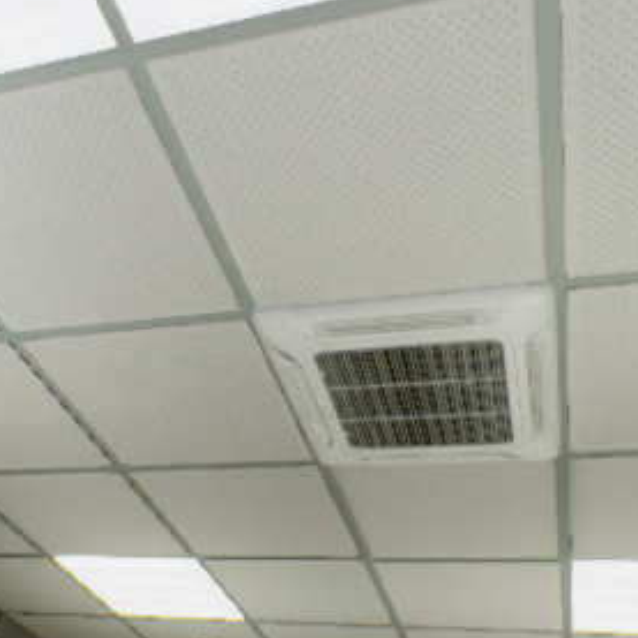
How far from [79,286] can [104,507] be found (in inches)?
69.7

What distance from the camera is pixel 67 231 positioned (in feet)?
7.68

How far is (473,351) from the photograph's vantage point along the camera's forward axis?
2507mm

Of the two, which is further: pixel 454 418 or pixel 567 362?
pixel 454 418

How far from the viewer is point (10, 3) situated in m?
1.76

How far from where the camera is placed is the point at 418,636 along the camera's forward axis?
482 cm

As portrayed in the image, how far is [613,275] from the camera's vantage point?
228 cm

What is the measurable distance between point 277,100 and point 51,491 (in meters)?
2.73

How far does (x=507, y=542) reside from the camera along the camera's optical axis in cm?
367

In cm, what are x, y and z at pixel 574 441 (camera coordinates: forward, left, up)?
(295, -99, -48)

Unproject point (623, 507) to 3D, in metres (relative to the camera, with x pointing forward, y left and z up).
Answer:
(3.30, -1.32, -0.82)

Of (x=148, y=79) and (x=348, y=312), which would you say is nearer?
(x=148, y=79)

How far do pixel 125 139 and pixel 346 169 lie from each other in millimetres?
627

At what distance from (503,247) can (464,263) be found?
0.13 metres

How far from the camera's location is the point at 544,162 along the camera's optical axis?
199cm

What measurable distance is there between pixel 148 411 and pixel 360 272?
1.26m

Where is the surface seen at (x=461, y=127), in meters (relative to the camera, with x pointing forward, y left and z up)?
(1.92, -0.36, 0.49)

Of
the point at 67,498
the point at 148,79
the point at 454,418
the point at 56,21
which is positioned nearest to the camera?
the point at 56,21

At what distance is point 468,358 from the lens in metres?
2.54

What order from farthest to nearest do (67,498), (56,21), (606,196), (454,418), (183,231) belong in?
(67,498) → (454,418) → (183,231) → (606,196) → (56,21)

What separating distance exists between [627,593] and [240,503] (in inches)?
82.2

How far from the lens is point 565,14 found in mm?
1676

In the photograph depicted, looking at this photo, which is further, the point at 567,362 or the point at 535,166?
the point at 567,362
